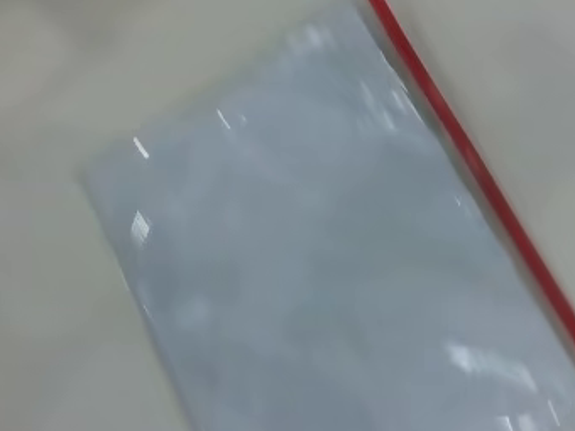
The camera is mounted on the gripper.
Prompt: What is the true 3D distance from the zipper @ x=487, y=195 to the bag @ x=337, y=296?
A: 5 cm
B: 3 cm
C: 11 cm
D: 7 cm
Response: C

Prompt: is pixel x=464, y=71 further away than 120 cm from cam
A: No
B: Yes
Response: A

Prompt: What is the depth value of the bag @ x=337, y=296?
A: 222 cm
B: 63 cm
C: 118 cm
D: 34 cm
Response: B

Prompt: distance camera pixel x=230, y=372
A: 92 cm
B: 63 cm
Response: B

